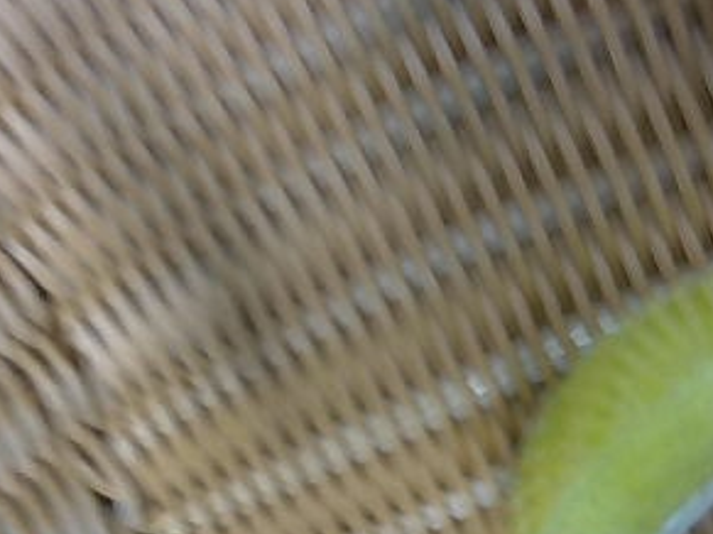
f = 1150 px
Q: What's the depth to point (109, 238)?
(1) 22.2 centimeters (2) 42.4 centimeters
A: 1
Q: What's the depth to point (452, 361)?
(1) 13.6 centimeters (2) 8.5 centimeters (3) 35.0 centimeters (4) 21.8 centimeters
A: 4
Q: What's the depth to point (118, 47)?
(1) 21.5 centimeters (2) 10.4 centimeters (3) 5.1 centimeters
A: 1
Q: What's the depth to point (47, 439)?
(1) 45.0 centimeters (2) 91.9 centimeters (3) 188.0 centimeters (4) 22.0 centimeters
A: 4
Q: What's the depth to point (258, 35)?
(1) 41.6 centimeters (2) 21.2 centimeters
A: 2
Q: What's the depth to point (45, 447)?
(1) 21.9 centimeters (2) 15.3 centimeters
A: 1
